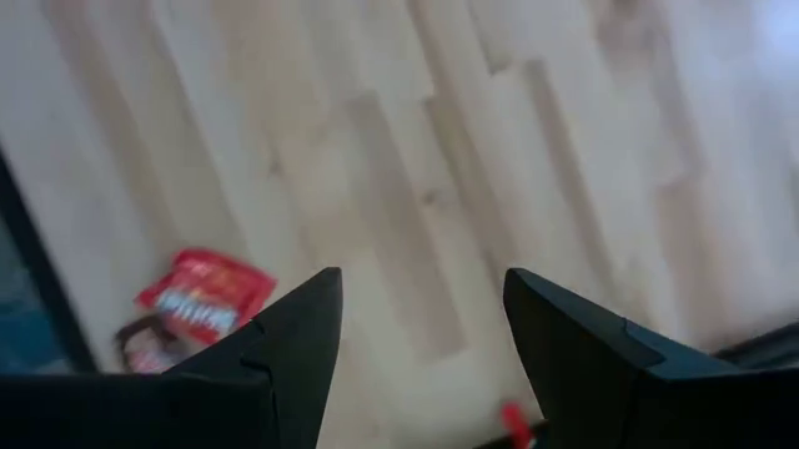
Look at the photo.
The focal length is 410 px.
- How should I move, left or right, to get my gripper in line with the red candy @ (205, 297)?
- Going by the photo, left.
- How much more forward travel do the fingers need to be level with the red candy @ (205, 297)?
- Close to 163 millimetres.
